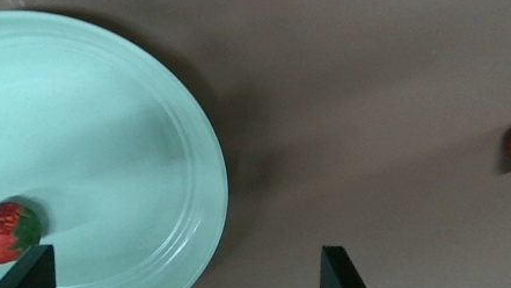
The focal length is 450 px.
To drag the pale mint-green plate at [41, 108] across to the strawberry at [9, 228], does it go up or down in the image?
down

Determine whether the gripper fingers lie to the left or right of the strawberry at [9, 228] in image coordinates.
right

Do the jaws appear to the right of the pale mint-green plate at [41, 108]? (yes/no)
yes

